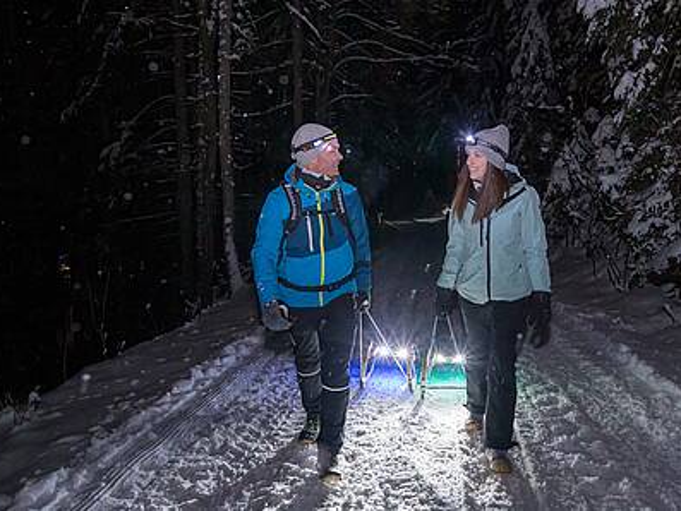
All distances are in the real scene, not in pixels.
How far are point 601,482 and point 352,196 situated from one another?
2.72m

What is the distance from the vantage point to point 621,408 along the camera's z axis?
18.0 ft

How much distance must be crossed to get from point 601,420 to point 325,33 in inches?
740

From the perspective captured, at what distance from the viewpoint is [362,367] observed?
7.00 meters

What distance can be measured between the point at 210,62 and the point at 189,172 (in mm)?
4198

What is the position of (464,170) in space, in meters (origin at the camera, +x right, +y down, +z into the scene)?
(0.92, -0.64, 4.69)

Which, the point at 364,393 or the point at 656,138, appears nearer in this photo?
the point at 364,393

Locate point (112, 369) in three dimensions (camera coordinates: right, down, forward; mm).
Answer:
(-2604, 1313, 7663)

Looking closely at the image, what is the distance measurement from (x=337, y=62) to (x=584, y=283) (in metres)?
12.7

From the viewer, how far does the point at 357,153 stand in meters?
27.5

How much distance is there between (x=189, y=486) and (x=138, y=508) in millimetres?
388

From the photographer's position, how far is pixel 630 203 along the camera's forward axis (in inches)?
445

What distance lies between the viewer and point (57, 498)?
14.5 ft

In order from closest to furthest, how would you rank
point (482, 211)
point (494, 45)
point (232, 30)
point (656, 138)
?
point (482, 211)
point (656, 138)
point (232, 30)
point (494, 45)

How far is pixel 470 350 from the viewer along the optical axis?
490 centimetres

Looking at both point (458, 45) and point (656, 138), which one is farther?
point (458, 45)

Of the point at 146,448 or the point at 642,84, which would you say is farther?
the point at 642,84

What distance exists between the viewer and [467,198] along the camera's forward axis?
4.65m

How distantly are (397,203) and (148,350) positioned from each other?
1508 inches

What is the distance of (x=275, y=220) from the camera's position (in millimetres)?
4548

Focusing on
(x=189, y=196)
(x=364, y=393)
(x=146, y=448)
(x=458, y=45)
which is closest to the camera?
(x=146, y=448)

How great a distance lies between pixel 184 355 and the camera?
26.5 feet

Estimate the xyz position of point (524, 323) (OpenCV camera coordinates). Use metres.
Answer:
(1.36, 0.50, 4.61)
